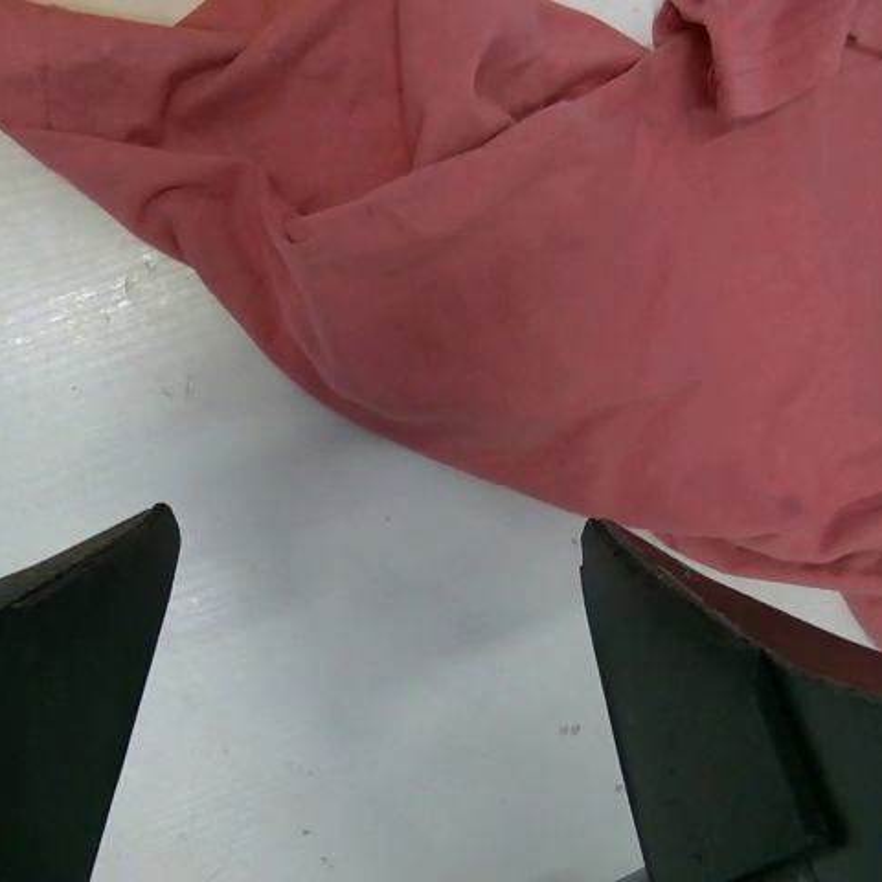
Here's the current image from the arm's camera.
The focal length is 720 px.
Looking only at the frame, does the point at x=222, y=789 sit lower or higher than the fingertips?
In the frame, the point at x=222, y=789 appears lower than the fingertips.
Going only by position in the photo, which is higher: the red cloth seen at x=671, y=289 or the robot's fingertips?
The red cloth seen at x=671, y=289 is higher in the photo.
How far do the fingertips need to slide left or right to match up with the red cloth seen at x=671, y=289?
It comes to 10.5 cm right.
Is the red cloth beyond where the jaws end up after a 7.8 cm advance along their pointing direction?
yes
